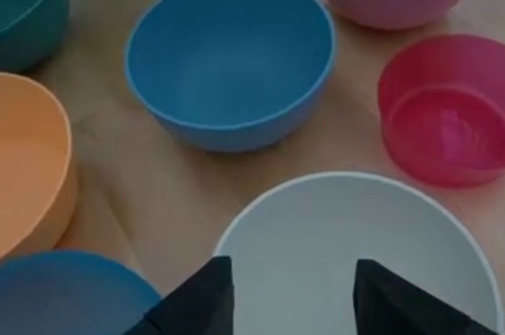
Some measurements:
Suppose the lens faces south horizontally: is the white bowl at (336, 218) more to the east or west of the image centre?
[A] west
[B] east
Answer: A
Which side edge, left or right, could the pink bowl at (465, 91) reach with the shorter sideways trip?
[A] right
[B] left
Answer: A
